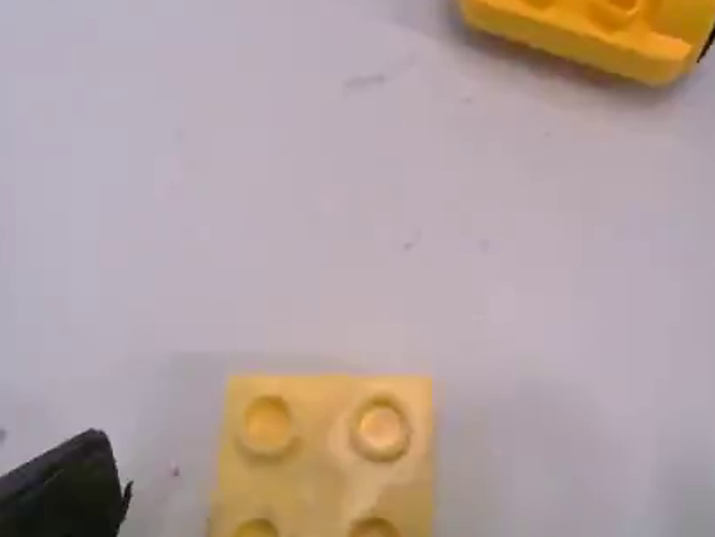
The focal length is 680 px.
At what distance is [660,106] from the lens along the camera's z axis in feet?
0.477

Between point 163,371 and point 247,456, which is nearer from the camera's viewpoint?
point 247,456

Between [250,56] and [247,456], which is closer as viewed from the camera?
[247,456]

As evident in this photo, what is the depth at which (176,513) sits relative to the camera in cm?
12.2

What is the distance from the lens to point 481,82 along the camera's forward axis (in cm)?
15.1

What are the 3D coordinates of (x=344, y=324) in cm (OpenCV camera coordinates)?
(-0.2, 1.0, 13.2)

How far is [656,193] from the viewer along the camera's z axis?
0.137m

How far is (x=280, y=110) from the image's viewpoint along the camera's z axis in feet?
0.498

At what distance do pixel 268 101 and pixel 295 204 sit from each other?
0.027 m

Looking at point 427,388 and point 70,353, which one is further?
point 70,353

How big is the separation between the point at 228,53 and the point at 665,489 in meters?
0.130

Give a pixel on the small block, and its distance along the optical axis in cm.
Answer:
[318,489], 10.1 cm

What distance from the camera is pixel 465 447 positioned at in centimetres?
12.2

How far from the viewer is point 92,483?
0.312 ft

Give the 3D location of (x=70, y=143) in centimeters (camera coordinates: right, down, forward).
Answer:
(-6.1, -2.7, 15.2)

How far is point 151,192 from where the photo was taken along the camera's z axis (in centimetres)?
14.6

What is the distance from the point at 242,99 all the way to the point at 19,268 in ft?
0.183
